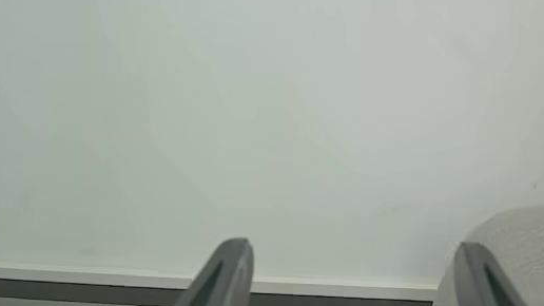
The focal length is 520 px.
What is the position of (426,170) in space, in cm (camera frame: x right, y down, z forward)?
(21.4, 2.2, 70.3)

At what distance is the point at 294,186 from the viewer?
2.472ft

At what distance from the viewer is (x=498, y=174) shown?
0.683 metres

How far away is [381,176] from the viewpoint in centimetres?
72.1

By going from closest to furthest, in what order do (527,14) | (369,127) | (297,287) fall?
1. (527,14)
2. (369,127)
3. (297,287)

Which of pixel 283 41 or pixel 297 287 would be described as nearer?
pixel 283 41

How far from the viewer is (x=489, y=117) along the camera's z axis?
65.9 cm

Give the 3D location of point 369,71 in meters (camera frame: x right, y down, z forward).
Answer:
(0.125, -0.106, 0.673)

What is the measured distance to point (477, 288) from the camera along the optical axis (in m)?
0.085

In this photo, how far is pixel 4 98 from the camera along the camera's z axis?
0.795 m

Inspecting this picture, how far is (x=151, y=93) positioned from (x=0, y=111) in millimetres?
228

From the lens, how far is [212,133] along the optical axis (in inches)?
29.53

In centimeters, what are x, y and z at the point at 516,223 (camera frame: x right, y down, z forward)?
(21.8, 6.1, 43.3)

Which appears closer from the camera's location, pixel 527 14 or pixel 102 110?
pixel 527 14

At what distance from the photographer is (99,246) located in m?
0.861

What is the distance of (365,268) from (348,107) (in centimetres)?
25.9

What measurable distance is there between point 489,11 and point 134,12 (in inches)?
17.48

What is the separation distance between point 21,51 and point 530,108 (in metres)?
0.681

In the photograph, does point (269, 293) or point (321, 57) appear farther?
point (269, 293)

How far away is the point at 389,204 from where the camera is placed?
73.4cm

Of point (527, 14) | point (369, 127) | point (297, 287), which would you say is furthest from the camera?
point (297, 287)

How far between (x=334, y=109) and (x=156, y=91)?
24.2 cm

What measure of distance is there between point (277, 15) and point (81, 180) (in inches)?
15.36
